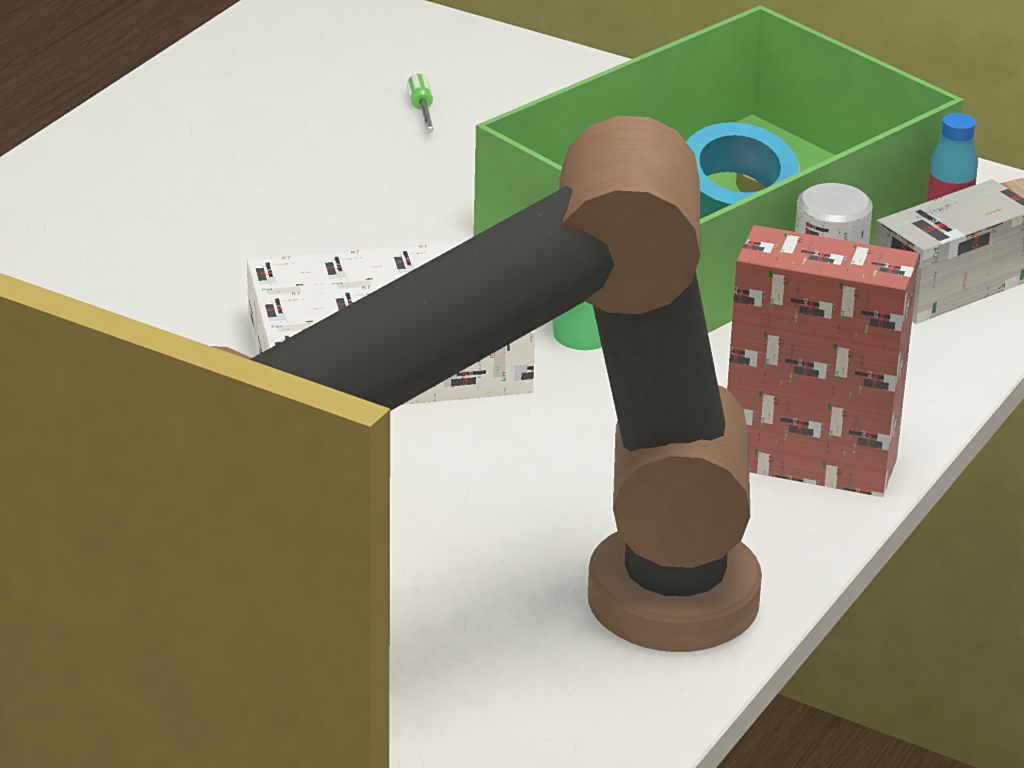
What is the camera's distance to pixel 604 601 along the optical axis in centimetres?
241.4

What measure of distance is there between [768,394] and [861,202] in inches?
10.60

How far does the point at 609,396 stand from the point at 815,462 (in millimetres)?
211

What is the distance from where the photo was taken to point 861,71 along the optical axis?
9.856 feet

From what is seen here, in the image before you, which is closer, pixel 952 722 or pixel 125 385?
pixel 125 385

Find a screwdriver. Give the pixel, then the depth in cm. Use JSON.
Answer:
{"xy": [421, 97], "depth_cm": 312.6}

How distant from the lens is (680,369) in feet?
7.553

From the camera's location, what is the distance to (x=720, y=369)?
274.7 centimetres

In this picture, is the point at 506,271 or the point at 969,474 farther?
the point at 969,474

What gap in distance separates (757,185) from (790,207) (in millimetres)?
188

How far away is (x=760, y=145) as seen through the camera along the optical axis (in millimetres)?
2915

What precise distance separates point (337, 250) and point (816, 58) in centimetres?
51.6

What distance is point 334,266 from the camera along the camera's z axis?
2756 millimetres

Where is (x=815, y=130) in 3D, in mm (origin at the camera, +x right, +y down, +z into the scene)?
(298, -249, 3081)

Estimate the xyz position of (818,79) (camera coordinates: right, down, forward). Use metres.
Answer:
(0.298, -0.296, 3.052)

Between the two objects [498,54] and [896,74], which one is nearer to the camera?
[896,74]

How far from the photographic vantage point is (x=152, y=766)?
188.0cm

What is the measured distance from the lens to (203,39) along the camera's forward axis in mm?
3256
